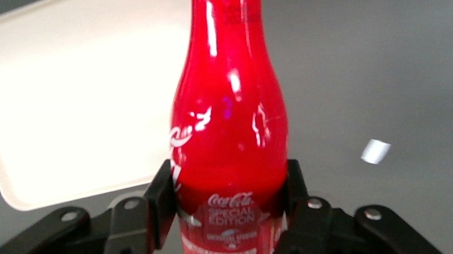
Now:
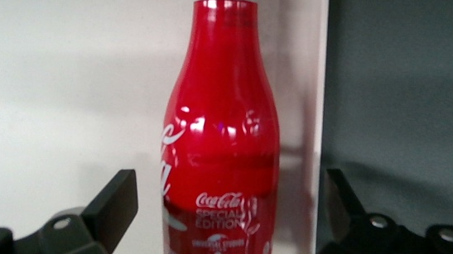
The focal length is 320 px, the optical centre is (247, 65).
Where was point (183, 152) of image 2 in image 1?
moved
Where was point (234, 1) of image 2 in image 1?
moved
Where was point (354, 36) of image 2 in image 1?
hidden
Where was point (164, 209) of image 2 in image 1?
moved
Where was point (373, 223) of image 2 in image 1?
on the gripper
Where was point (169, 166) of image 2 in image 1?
moved
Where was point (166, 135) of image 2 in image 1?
moved
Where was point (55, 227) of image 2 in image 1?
on the gripper
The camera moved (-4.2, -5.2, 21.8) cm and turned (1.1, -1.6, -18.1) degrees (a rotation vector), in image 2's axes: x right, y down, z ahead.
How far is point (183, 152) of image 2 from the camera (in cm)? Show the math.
In image 1: it moved, so can't triangulate
Estimated depth ~ 13.3 cm
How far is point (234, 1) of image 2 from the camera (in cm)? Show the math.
In image 1: it moved, so can't triangulate
Estimated depth ~ 14.0 cm
